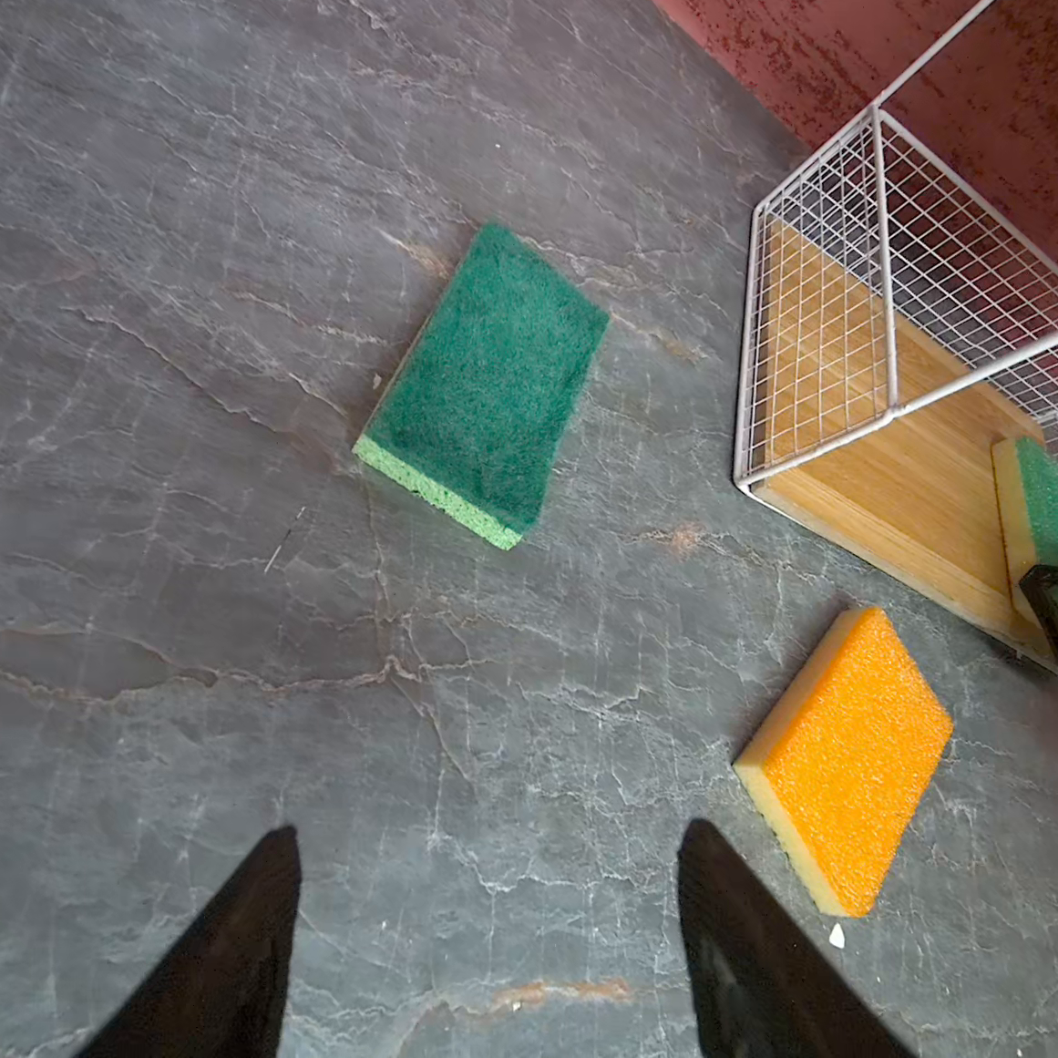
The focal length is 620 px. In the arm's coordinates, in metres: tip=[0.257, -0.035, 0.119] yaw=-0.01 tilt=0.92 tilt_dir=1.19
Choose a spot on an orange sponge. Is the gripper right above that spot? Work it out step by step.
Orange sponge: pixel (838, 764)
Going straight down, the gripper lands at: (321, 813)
Offset right in the image: about 0.212 m
Offset up in the image: about 0.012 m
Image right, in the arm's axes = (cos(yaw), sin(yaw)) = (cos(-0.01), sin(-0.01)) = (1.000, -0.010)
Image up, in the arm's axes = (-sin(yaw), cos(yaw)) = (0.010, 1.000)
Move = offset right * image right + offset up * image up = 0.212 * (1.000, -0.010) + 0.012 * (0.010, 1.000) = (0.212, 0.010) m
New position = tip + move = (0.257, -0.035) + (0.212, 0.010) = (0.469, -0.025) m
Distance to move = sqrt(0.212^2 + 0.010^2) = 0.212 m
Lined up (within 0.02 m)? 0.212 >= 0.02, so no
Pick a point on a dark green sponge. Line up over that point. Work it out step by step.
Dark green sponge: pixel (468, 422)
Going straight down, the gripper lands at: (321, 813)
Offset right in the image: about 0.038 m
Offset up in the image: about 0.123 m
Image right, in the arm's axes = (cos(yaw), sin(yaw)) = (cos(-0.01), sin(-0.01)) = (1.000, -0.010)
Image up, in the arm's axes = (-sin(yaw), cos(yaw)) = (0.010, 1.000)
Move = offset right * image right + offset up * image up = 0.038 * (1.000, -0.010) + 0.123 * (0.010, 1.000) = (0.039, 0.123) m
New position = tip + move = (0.257, -0.035) + (0.039, 0.123) = (0.296, 0.088) m
Distance to move = sqrt(0.039^2 + 0.123^2) = 0.129 m
Already lined up (within 0.02 m)? 0.129 >= 0.02, so no
